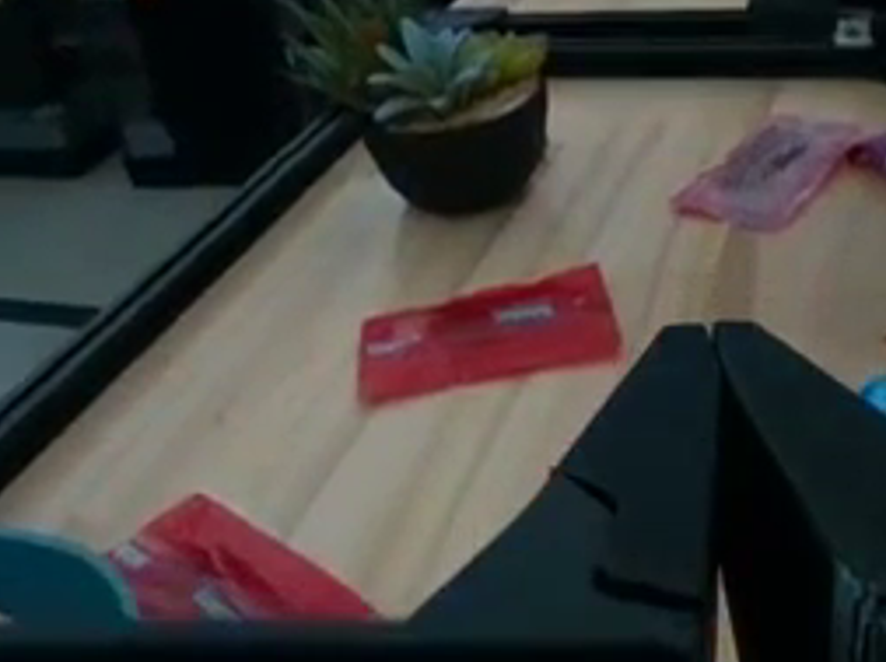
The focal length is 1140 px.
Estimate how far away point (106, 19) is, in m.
2.58
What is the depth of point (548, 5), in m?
0.85
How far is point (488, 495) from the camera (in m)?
0.41
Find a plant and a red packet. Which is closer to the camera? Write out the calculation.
Plant: at (457, 64), depth: about 54.9 cm
Red packet: at (509, 331), depth: about 49.1 cm
Comparison: 49.1 < 54.9
Answer: red packet
